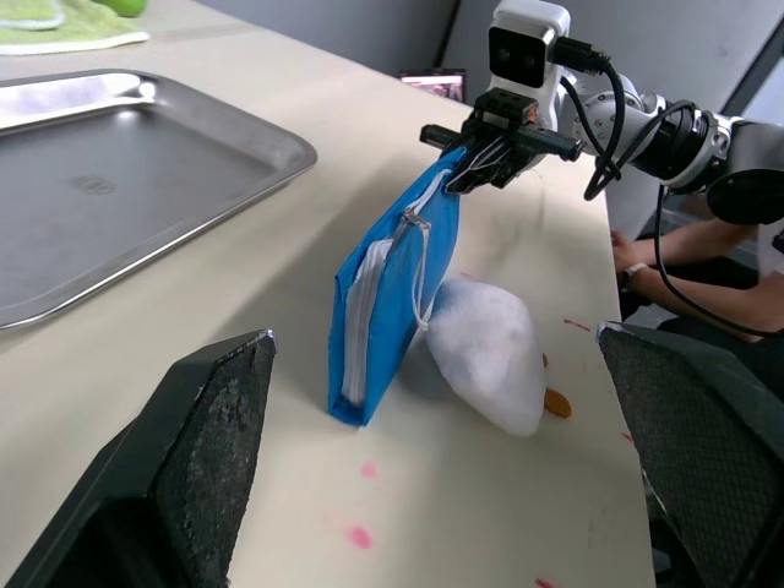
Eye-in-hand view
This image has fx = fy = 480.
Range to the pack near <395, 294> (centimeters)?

21.1 cm

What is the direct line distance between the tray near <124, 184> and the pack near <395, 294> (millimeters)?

236 mm

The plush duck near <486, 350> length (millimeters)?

86 mm

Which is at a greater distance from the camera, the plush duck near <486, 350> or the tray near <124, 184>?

the tray

